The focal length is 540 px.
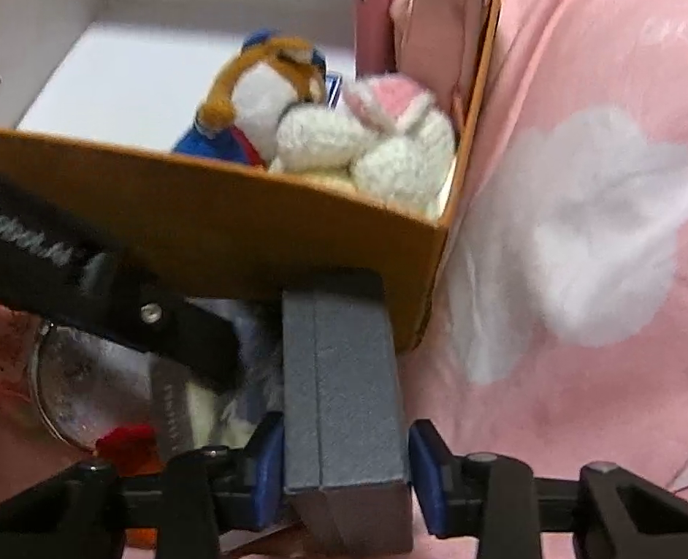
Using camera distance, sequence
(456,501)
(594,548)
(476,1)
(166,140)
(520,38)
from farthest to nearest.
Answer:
(166,140) → (520,38) → (476,1) → (456,501) → (594,548)

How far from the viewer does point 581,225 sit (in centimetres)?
18.8

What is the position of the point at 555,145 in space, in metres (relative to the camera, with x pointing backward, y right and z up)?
(-0.210, 0.087, 0.056)

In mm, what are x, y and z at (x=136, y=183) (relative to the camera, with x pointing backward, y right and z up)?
(-175, -71, 33)

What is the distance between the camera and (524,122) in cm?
23.7

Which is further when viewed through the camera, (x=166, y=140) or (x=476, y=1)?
(x=166, y=140)

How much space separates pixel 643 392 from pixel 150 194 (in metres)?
0.179

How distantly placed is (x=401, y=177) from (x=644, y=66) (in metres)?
0.111

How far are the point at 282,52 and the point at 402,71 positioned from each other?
0.063 metres

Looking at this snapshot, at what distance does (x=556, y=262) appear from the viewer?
191 millimetres

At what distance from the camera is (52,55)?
339 millimetres

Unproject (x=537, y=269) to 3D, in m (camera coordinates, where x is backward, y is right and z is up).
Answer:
(-0.197, 0.073, 0.004)

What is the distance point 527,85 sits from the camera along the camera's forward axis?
0.254 meters

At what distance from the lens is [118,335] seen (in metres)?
0.138

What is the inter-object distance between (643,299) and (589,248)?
31 millimetres

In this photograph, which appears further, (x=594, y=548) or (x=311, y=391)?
(x=311, y=391)

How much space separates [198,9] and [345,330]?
32.0 cm

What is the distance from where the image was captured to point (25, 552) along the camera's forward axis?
0.185 ft

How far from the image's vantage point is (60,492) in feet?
0.256

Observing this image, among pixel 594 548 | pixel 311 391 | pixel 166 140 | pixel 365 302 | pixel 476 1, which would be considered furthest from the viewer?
pixel 166 140

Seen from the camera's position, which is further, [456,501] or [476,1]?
[476,1]

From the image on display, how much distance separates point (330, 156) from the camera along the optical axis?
209 millimetres

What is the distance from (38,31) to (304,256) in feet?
0.961
